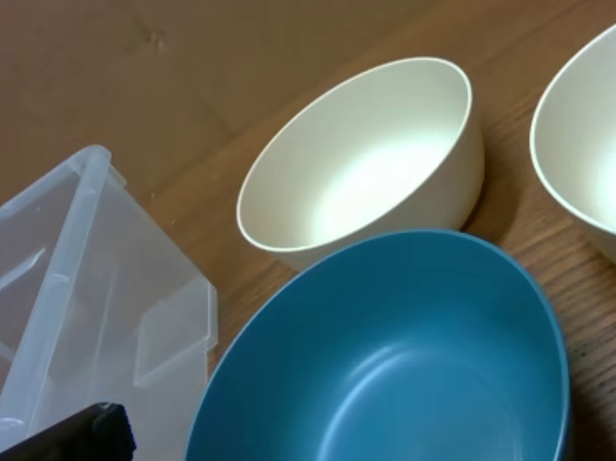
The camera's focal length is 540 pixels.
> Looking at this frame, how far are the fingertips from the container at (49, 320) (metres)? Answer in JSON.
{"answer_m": 0.193}
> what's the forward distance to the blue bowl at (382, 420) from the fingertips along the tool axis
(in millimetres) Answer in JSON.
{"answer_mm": 133}
